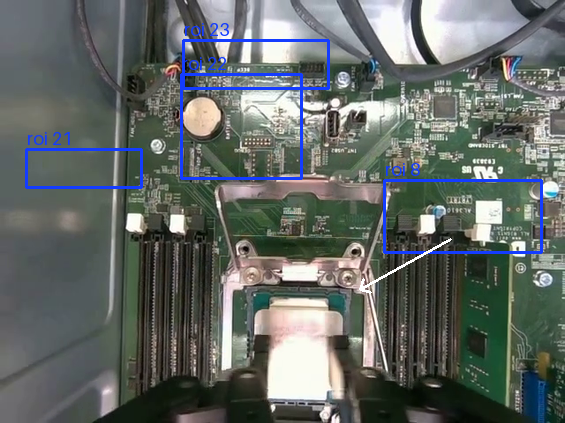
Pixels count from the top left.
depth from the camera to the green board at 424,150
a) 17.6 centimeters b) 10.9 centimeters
a
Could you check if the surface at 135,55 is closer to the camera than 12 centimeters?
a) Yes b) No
b
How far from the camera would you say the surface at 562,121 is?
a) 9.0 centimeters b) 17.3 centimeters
b
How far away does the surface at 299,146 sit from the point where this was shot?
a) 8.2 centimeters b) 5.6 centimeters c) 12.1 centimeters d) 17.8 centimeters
d
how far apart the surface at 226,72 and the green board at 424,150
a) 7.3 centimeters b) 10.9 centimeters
b
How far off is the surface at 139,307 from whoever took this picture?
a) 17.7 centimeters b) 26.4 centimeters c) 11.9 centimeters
a
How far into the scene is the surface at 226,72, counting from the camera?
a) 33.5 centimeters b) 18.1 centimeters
b
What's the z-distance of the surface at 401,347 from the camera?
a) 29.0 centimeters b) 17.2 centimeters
b
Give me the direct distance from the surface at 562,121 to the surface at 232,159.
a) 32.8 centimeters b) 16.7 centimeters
b
